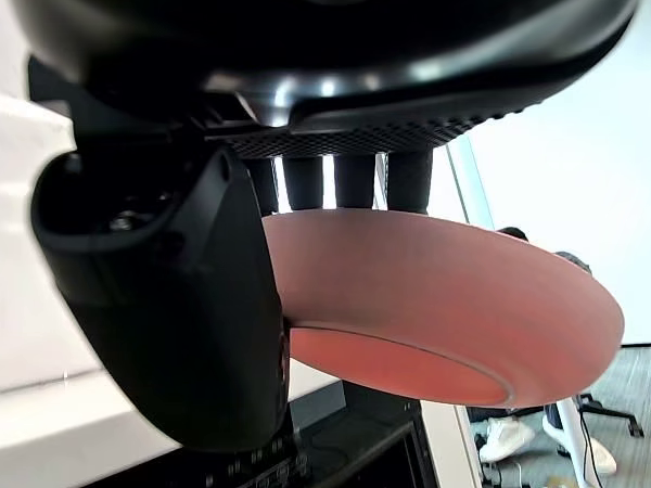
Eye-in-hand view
> Does the spot at (267, 135) appear closer to the camera than the spot at (419, 325) in this picture? Reply YES or NO.
YES
> What is the distance between the spot at (118, 452) and the spot at (426, 145), measured point to point, in mm?
299 mm
> The spot at (122, 412) is how far from the spot at (267, 135), in mm?
273 mm
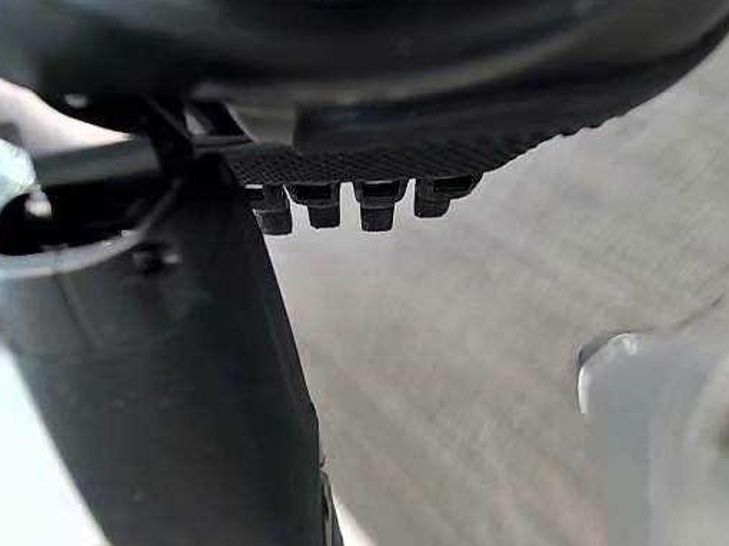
> Does the spot at (412, 349) appear closer to the camera than the spot at (156, 462) in this picture? Reply YES or NO.
NO
> What is the distance between the spot at (270, 422) and the spot at (683, 115), measured point to point, in mm?
729 mm
> The spot at (235, 425) is how far from the spot at (602, 216), in mm?
658 mm
